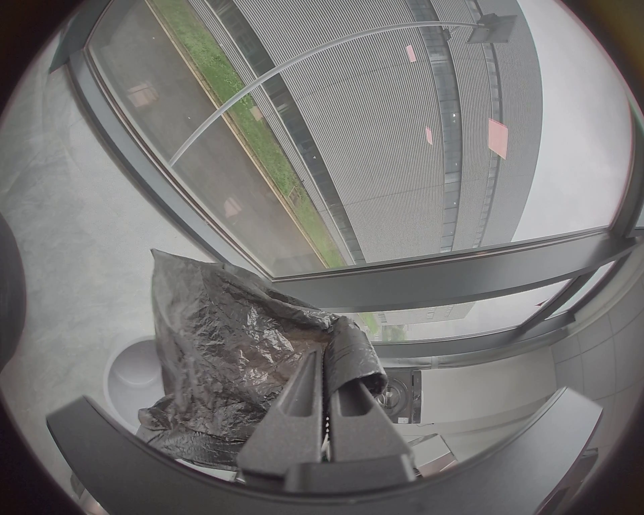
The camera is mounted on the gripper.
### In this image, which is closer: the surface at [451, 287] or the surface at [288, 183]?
surface at [288, 183]

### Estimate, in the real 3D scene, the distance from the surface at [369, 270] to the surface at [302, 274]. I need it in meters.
0.308

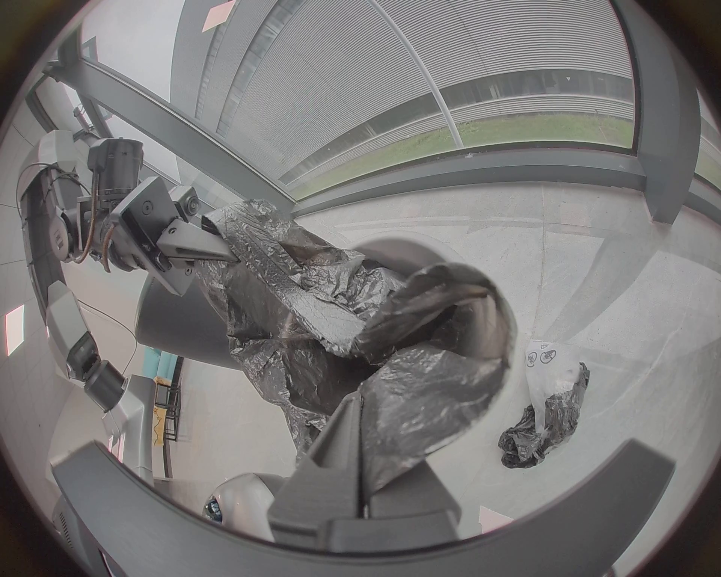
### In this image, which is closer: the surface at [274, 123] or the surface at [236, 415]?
surface at [274, 123]

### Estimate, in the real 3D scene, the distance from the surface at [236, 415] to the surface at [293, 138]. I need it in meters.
1.230

